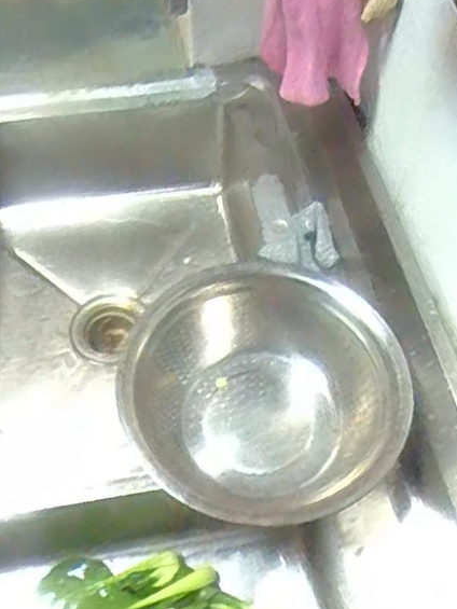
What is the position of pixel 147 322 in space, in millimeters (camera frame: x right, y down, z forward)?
(-76, 17, 597)

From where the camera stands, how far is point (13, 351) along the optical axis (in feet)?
2.982

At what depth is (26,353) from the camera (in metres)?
0.901

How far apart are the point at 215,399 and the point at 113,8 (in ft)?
2.322

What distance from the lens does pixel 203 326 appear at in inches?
25.40

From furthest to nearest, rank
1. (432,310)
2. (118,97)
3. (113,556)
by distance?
1. (118,97)
2. (113,556)
3. (432,310)

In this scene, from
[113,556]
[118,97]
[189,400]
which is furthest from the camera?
[118,97]

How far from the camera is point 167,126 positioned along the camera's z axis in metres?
1.008

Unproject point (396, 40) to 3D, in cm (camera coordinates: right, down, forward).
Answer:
(16.8, -26.4, 62.5)

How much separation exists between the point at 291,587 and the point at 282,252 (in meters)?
0.381

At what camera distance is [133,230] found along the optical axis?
3.344ft

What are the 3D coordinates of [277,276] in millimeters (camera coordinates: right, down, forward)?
(49, -28, 636)

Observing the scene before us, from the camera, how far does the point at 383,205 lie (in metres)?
0.645

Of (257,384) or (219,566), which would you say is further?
(219,566)

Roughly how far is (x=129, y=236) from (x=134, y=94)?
8.61 inches

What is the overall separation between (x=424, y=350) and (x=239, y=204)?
47.5 centimetres

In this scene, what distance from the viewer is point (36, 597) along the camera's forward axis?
30.19 inches

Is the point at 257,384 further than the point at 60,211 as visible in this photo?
No

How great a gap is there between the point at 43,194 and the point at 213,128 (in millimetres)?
351

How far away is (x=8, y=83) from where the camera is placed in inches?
36.41

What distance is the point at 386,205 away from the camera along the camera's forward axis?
0.641 metres

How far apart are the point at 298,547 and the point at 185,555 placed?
0.424 ft

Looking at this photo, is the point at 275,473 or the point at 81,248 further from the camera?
the point at 81,248
